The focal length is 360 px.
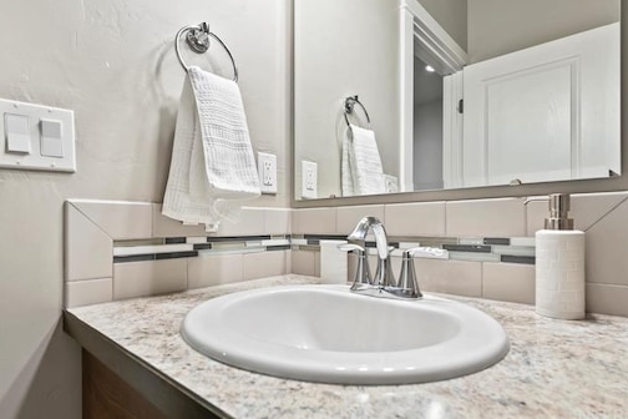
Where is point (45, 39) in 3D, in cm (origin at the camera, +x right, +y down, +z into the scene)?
(-51, -32, 71)

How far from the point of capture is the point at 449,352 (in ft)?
1.27

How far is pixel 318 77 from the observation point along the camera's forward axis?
3.73ft

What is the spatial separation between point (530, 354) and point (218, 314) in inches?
18.0

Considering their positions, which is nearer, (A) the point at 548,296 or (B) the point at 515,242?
(A) the point at 548,296

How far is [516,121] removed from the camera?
2.40 ft

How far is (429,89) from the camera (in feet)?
2.86

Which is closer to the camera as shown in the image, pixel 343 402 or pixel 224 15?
pixel 343 402

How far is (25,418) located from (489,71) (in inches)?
44.7

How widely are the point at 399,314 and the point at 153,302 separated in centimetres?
50

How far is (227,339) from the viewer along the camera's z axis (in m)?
0.45

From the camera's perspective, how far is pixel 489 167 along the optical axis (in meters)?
0.75

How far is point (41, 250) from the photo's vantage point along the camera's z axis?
0.68 metres

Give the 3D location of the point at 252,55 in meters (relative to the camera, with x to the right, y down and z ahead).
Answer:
(-0.18, -0.45, 1.06)

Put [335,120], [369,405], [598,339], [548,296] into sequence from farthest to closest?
[335,120], [548,296], [598,339], [369,405]

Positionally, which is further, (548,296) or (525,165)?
(525,165)

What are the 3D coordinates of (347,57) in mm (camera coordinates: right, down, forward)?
(105, -466, 1108)

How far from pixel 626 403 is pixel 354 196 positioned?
743mm

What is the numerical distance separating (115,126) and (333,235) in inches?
22.9

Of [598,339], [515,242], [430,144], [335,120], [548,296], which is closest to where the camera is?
[598,339]

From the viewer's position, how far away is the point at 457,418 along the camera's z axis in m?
0.27

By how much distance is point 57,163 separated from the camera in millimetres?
705

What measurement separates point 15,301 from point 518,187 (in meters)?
0.97
